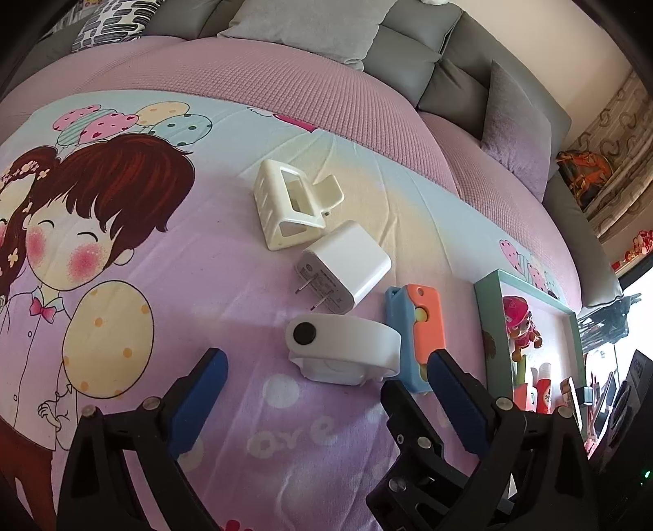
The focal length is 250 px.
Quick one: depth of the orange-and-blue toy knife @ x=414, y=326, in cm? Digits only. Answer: 14.3
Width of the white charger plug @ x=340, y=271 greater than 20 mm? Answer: Yes.
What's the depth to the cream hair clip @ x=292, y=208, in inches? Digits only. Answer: 5.6
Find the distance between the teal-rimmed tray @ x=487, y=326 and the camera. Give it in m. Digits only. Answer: 0.186
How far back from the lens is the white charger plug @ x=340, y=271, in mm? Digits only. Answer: 133
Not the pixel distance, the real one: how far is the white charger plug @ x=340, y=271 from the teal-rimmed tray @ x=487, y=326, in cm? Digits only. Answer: 15.2
